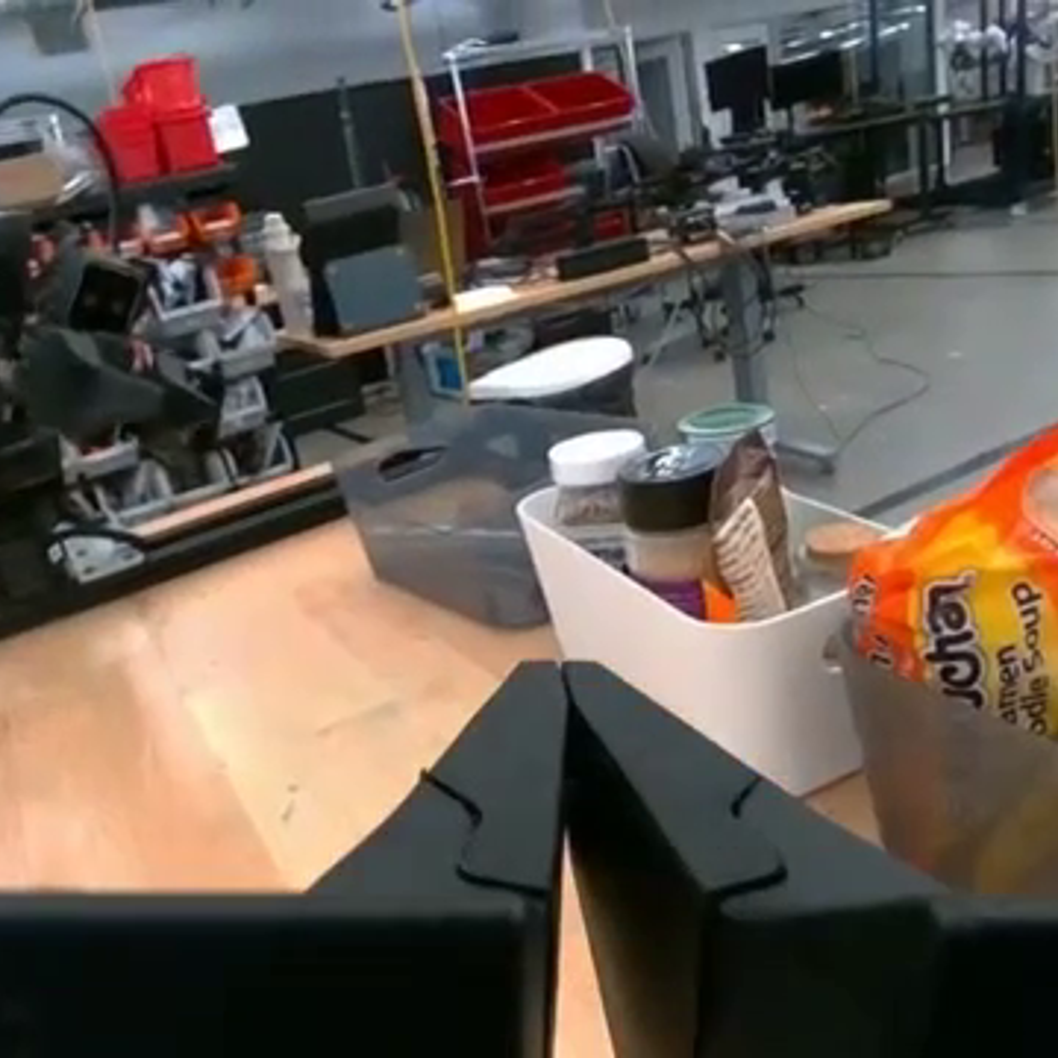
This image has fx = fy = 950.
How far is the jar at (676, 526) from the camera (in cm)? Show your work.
True size: about 3.3 cm
Edge pixels: (624, 520), (708, 531)
Size in pixels = sqrt((708 - 624)^2 + (531 - 520)^2) = 85 px
Depth = focal length * true size / size in pixels = 950 * 3.3 / 85 = 36.9 cm
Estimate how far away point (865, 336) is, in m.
3.912
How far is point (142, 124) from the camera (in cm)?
241.8
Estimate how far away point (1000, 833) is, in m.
0.259
